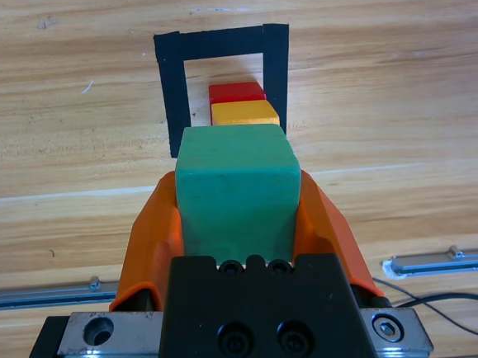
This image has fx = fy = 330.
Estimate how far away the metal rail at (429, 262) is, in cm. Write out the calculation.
True size ≈ 2.2 cm
Endpoints: (429, 253), (431, 275)
Apparent size = sqrt((431 - 429)^2 + (275 - 253)^2) = 22 px
Depth = focal length * true size / apparent size = 330 * 2.2 / 22 = 33.0 cm
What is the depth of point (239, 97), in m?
0.228
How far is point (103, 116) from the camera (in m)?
0.271
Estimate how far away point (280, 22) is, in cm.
24.3
